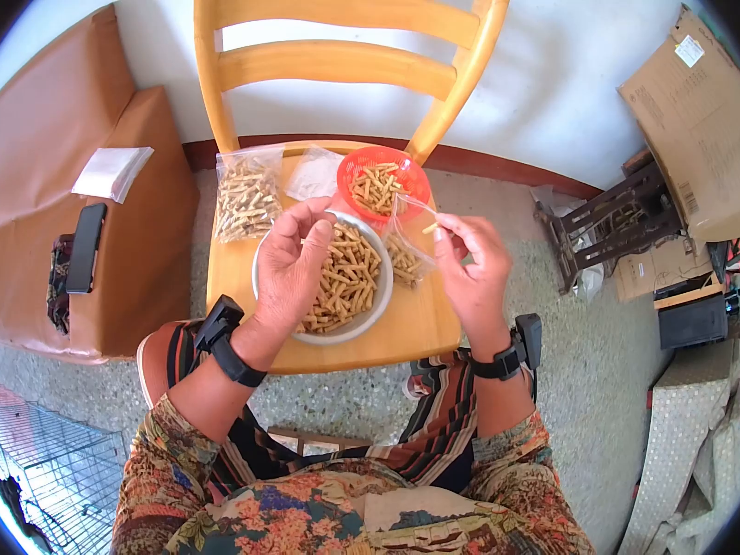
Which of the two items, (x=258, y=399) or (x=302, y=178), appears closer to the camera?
(x=302, y=178)

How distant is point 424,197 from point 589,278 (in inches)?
46.06

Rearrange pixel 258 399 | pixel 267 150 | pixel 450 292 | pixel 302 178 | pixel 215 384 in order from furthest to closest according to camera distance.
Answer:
pixel 258 399, pixel 302 178, pixel 267 150, pixel 450 292, pixel 215 384

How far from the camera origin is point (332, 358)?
41.8cm

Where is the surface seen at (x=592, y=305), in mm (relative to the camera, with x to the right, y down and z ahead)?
(1156, 141, 1135)

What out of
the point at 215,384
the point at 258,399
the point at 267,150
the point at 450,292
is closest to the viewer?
the point at 215,384

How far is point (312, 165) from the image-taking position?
0.506 meters

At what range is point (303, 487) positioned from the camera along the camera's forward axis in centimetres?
25.7

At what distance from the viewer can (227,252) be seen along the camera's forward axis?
1.375ft

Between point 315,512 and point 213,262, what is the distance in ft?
1.271

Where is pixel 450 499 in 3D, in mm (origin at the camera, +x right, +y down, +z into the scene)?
(92, 247, 236)

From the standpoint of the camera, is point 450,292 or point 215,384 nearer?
point 215,384

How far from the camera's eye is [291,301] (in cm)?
25.6

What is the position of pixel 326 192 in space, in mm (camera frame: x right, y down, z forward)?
(-78, -152, 487)

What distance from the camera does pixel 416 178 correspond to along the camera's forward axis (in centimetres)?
50.6

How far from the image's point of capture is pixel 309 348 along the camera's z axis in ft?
1.349

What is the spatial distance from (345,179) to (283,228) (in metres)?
0.256

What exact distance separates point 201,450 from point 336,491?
15.8cm

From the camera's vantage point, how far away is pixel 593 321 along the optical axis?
3.652ft

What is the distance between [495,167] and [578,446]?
4.551ft

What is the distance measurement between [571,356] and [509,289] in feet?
1.586

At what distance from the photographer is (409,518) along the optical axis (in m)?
0.206
